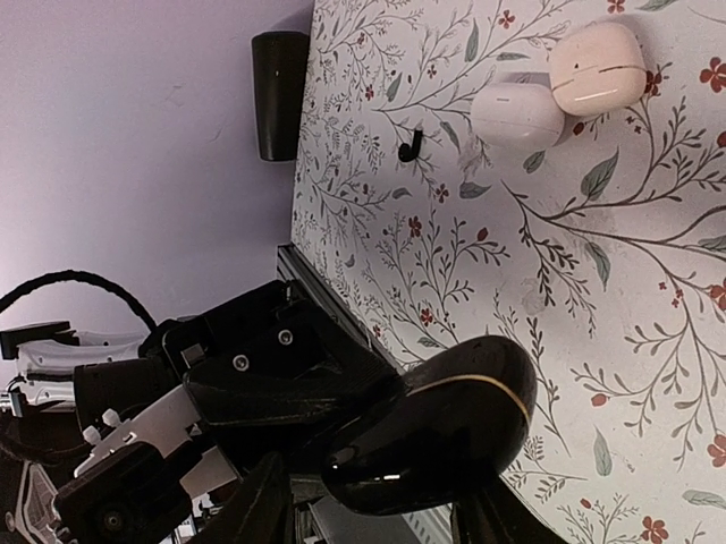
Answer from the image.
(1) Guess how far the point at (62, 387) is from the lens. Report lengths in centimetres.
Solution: 28.6 centimetres.
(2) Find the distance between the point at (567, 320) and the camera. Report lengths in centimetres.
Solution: 19.8 centimetres.
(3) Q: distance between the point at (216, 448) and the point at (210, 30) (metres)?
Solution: 0.631 metres.
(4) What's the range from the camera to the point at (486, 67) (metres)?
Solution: 0.233 metres.
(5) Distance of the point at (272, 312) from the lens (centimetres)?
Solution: 17.2 centimetres.
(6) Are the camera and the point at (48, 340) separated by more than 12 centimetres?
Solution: Yes.
